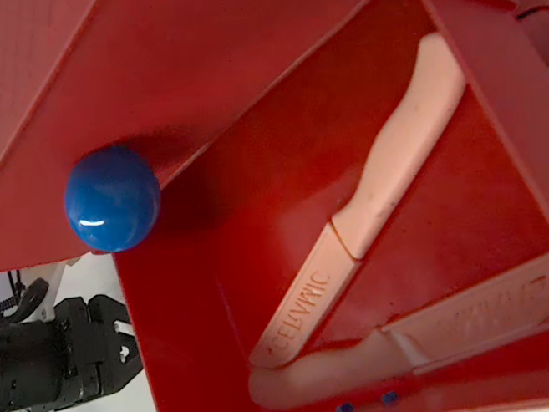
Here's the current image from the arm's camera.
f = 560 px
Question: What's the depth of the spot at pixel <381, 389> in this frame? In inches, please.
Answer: The depth of the spot at pixel <381, 389> is 9.1 in.

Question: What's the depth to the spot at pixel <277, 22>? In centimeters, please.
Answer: From the lens, the spot at pixel <277, 22> is about 13.8 cm away.

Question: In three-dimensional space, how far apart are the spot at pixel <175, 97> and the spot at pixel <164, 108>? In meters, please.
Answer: The segment joining the spot at pixel <175, 97> and the spot at pixel <164, 108> has a length of 0.006 m.

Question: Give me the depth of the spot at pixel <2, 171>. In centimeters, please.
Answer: The spot at pixel <2, 171> is at a depth of 14.9 cm.

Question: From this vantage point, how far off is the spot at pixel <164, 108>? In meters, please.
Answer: The depth of the spot at pixel <164, 108> is 0.155 m.

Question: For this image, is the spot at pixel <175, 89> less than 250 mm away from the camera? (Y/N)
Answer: Y

